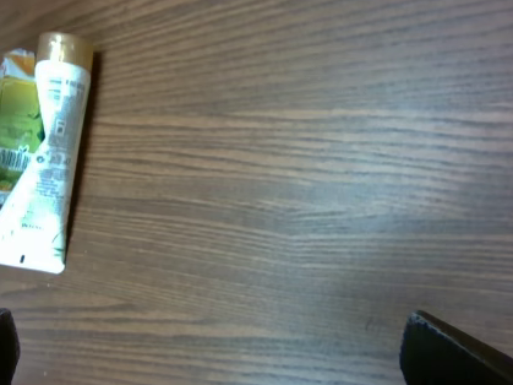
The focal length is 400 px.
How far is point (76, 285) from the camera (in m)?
0.37
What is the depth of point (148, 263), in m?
0.34
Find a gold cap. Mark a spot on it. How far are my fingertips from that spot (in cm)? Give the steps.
Where the fingertips would meet: at (206, 331), depth ≈ 9.5 cm
Gold cap: at (65, 47), depth ≈ 33.8 cm
Forward = object depth − fingertip depth = 33.8 − 9.5 = 24.3 cm
Right of the fingertips ≈ -12.1 cm
Down from the fingertips ≈ -15.3 cm
Distance = √(forward² + right² + down²) = √(24.3² + (-12.1)² + (-15.3)²) = 31.2 cm
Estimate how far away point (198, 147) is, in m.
0.33
